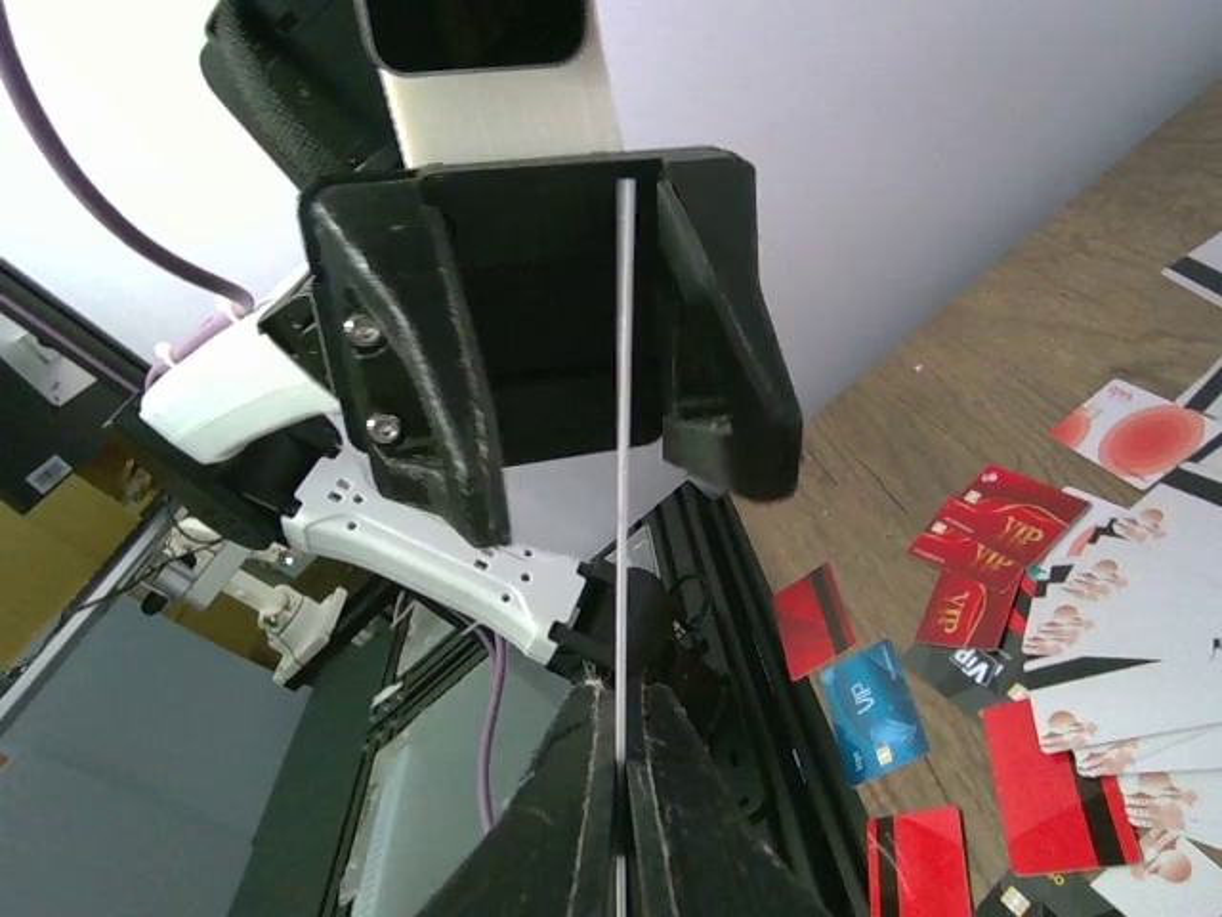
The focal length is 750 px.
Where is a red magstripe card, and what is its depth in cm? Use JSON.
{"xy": [812, 619], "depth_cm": 54.5}
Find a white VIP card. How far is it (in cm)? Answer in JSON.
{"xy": [1131, 430], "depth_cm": 44.8}
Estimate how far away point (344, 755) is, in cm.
105.4
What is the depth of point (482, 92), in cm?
15.3
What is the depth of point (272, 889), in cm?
93.4
